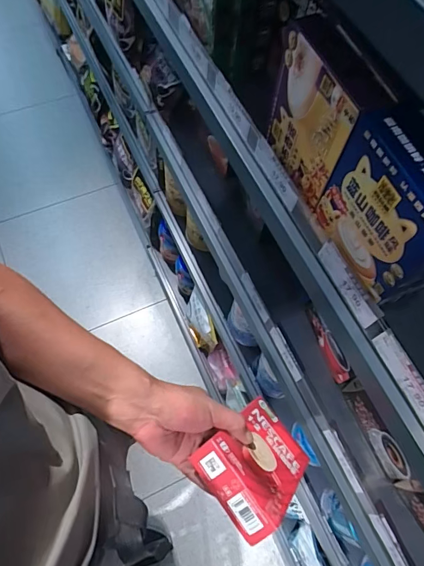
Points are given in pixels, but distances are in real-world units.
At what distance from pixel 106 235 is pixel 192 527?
1.08 m

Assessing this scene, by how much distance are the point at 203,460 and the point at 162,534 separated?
1016mm

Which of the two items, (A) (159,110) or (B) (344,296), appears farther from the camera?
(A) (159,110)

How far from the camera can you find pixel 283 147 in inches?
18.69

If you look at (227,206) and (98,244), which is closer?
(227,206)

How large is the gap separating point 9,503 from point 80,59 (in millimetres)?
1818

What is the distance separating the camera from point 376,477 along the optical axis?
632 mm

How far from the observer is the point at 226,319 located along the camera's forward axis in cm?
101.6

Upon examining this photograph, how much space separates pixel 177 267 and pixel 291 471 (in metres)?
0.91

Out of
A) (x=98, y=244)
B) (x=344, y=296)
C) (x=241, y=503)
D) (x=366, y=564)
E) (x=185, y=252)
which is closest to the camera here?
(x=241, y=503)

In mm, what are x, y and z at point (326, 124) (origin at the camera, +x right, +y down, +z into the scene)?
(109, -150, 374)

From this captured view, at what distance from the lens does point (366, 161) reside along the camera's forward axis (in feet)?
1.13

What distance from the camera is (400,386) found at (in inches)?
15.63

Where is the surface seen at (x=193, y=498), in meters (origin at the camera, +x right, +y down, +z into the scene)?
(-0.059, 0.676, 1.239)

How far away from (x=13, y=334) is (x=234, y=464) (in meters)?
0.24

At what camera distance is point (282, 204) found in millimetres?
490

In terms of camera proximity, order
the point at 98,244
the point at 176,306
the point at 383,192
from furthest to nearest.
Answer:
1. the point at 98,244
2. the point at 176,306
3. the point at 383,192

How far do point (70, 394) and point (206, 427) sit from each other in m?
0.14

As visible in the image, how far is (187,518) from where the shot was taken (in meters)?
1.22

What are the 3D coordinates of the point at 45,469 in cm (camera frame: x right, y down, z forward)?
(-12.9, 14.4, 30.5)

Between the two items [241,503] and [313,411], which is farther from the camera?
[313,411]

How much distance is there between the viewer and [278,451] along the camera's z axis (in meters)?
0.46

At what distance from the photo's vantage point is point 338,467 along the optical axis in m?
0.63
